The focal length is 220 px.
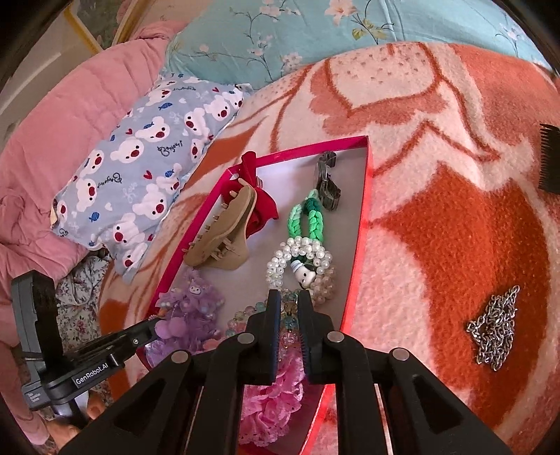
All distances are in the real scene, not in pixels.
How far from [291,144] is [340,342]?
29.2 cm

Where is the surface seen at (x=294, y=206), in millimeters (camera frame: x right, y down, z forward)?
(11, -36, 222)

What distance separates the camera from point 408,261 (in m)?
0.137

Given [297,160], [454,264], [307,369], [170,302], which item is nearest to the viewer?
[307,369]

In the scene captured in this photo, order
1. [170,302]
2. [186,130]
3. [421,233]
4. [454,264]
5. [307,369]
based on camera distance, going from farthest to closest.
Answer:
1. [186,130]
2. [170,302]
3. [421,233]
4. [454,264]
5. [307,369]

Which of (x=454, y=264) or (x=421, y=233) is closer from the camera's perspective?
(x=454, y=264)

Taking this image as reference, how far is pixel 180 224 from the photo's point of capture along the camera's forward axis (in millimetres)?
339

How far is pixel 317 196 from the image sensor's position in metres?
0.197

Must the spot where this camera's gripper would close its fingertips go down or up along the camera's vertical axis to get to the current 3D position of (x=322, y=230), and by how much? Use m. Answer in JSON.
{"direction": "up", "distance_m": 0.045}

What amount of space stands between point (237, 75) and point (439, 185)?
547 mm

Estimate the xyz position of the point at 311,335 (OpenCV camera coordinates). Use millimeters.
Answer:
(11, 38, 82)

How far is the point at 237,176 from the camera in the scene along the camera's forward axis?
30.8 centimetres

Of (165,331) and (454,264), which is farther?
(165,331)

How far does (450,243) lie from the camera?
12.7 cm

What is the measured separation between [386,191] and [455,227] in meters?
0.072

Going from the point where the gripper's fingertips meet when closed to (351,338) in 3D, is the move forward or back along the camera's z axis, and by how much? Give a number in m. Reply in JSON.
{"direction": "back", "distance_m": 0.054}

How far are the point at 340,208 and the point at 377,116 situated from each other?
0.546 ft

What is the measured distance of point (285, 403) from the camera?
0.284ft

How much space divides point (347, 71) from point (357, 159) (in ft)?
0.798

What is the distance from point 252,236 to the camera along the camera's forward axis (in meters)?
0.227

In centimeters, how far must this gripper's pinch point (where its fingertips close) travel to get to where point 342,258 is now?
5.5

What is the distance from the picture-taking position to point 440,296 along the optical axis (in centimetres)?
11.4

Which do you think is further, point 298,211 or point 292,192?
point 292,192

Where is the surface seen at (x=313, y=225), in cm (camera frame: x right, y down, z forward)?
(2.4, -1.3, 17.3)

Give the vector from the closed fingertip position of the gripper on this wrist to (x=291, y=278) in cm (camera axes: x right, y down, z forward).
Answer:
(0.5, -0.7, 4.2)

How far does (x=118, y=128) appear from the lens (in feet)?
1.079

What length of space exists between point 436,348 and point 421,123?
24.5 cm
